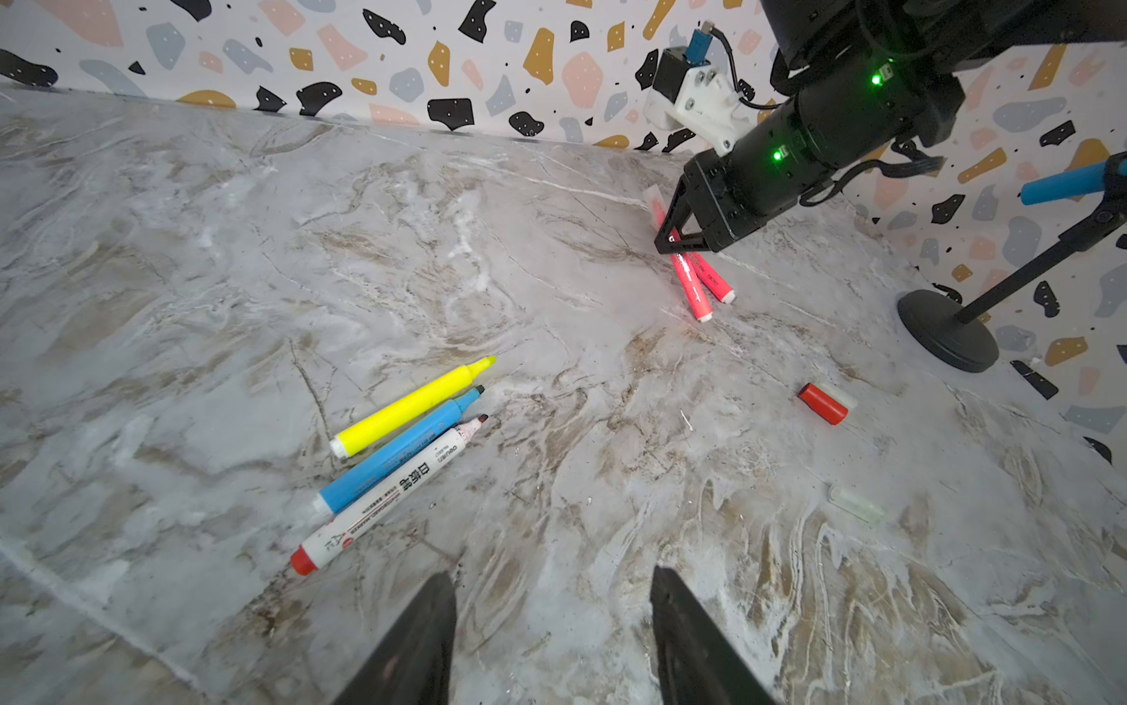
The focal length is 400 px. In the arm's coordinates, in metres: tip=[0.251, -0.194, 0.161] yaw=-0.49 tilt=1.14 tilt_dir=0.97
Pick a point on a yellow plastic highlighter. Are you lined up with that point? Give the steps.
Yellow plastic highlighter: pixel (361, 434)
Spot straight below the gripper: (487, 647)
Error right in the image ≈ -0.090 m
Error up in the image ≈ 0.101 m
Image right, in the arm's axes = (cos(yaw), sin(yaw)) = (cos(-0.49), sin(-0.49)) = (0.882, -0.471)
Image up, in the arm's axes = (-sin(yaw), cos(yaw)) = (0.471, 0.882)
Move = error right * image right + error up * image up = -0.090 * (0.882, -0.471) + 0.101 * (0.471, 0.882) = (-0.032, 0.131) m
New position = tip + move = (0.251, -0.194) + (-0.032, 0.131) = (0.219, -0.063) m
Length of the move = sqrt((-0.032)^2 + 0.131^2) = 0.135 m
Lined up (within 0.02 m)? 0.135 >= 0.02, so no
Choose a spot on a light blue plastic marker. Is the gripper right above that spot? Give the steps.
Light blue plastic marker: pixel (358, 480)
Spot straight below the gripper: (487, 647)
Error right in the image ≈ -0.084 m
Error up in the image ≈ 0.073 m
Image right, in the arm's axes = (cos(yaw), sin(yaw)) = (cos(-0.49), sin(-0.49)) = (0.882, -0.471)
Image up, in the arm's axes = (-sin(yaw), cos(yaw)) = (0.471, 0.882)
Move = error right * image right + error up * image up = -0.084 * (0.882, -0.471) + 0.073 * (0.471, 0.882) = (-0.040, 0.104) m
New position = tip + move = (0.251, -0.194) + (-0.040, 0.104) = (0.211, -0.090) m
Length of the move = sqrt((-0.040)^2 + 0.104^2) = 0.111 m
Lined up (within 0.02 m)? 0.111 >= 0.02, so no
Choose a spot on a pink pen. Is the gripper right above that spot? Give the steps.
Pink pen: pixel (702, 268)
Spot straight below the gripper: (487, 647)
Error right in the image ≈ 0.193 m
Error up in the image ≈ 0.322 m
Image right, in the arm's axes = (cos(yaw), sin(yaw)) = (cos(-0.49), sin(-0.49)) = (0.882, -0.471)
Image up, in the arm's axes = (-sin(yaw), cos(yaw)) = (0.471, 0.882)
Move = error right * image right + error up * image up = 0.193 * (0.882, -0.471) + 0.322 * (0.471, 0.882) = (0.322, 0.193) m
New position = tip + move = (0.251, -0.194) + (0.322, 0.193) = (0.573, -0.001) m
Length of the move = sqrt(0.322^2 + 0.193^2) = 0.375 m
Lined up (within 0.02 m)? 0.375 >= 0.02, so no
